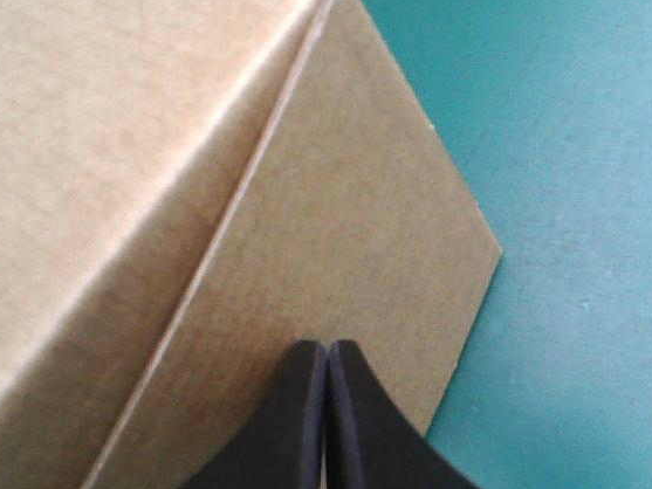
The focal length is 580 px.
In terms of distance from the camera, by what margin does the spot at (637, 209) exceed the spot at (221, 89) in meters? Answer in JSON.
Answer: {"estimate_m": 0.157}
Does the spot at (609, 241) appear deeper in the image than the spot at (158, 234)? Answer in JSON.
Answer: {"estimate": true}
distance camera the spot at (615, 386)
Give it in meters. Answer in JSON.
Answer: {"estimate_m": 0.228}
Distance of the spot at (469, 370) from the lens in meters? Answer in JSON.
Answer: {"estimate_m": 0.249}
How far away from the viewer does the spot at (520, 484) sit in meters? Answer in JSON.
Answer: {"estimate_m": 0.229}
